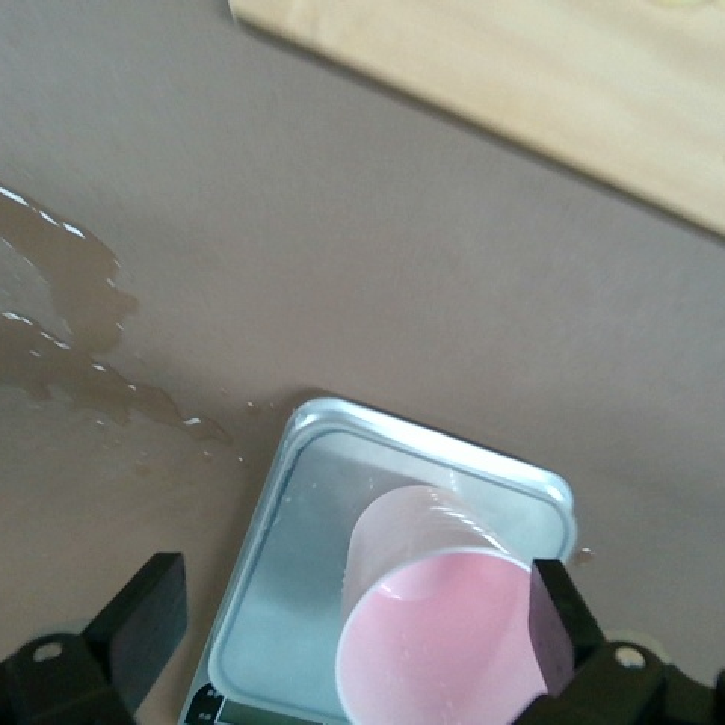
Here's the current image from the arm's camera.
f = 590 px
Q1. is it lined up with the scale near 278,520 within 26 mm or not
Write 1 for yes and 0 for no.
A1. 0

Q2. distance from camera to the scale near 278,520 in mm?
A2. 255

